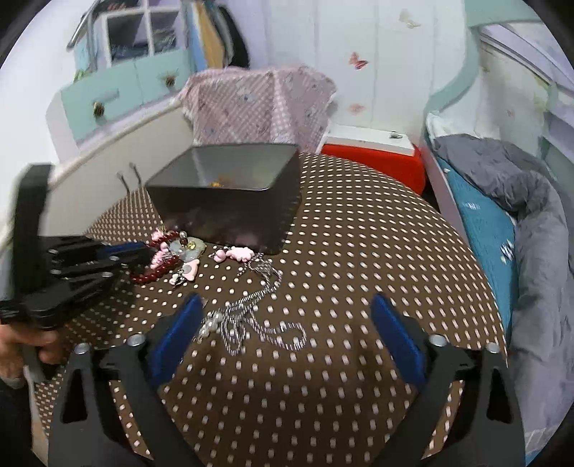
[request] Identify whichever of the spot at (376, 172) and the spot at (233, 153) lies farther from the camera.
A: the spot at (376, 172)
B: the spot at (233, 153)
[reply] A
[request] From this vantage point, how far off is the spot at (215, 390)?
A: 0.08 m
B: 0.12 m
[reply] B
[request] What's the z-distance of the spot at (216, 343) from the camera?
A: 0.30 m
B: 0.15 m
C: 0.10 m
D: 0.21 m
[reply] B
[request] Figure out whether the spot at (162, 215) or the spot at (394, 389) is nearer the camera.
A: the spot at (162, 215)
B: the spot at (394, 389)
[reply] B
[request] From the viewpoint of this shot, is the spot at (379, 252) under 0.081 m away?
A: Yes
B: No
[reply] B
